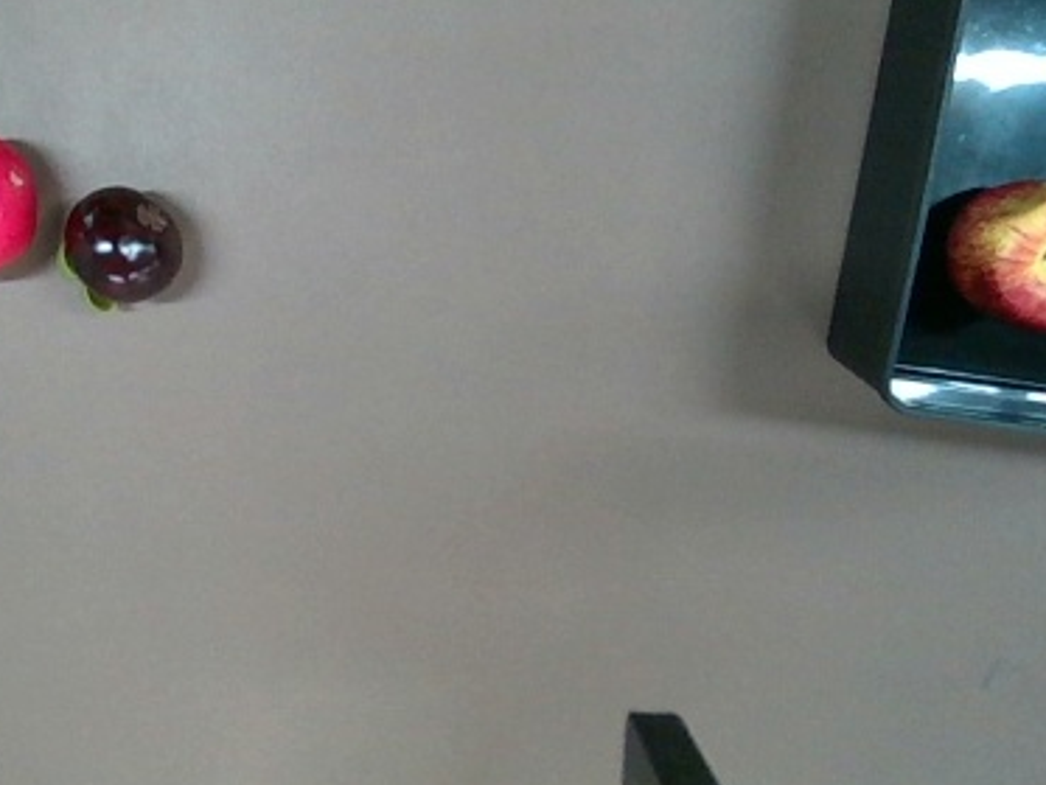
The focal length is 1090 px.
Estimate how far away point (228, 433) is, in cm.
61.3
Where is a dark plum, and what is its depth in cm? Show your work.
Pixel: (121, 234)
Opposite edges: (120, 186), (120, 304)
Size in pixels = 304 - 186 = 118 px
True size ≈ 6.0 cm
Depth = focal length · true size / size in pixels = 1090 · 6.0 / 118 = 55.4 cm
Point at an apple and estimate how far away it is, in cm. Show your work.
Pixel: (1038, 248)
Opposite edges: (1036, 180), (1036, 329)
Size in pixels = 329 - 180 = 149 px
True size ≈ 7.1 cm
Depth = focal length · true size / size in pixels = 1090 · 7.1 / 149 = 51.9 cm
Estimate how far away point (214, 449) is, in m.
0.614
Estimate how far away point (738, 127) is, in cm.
57.2
